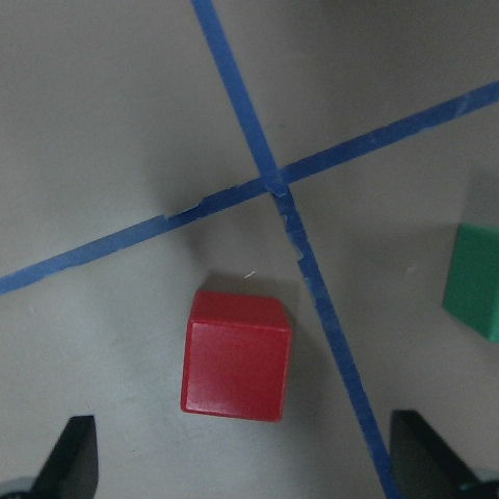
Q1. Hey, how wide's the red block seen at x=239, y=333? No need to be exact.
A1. About 5 centimeters.

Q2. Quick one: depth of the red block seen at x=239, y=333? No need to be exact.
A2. About 22 centimeters.

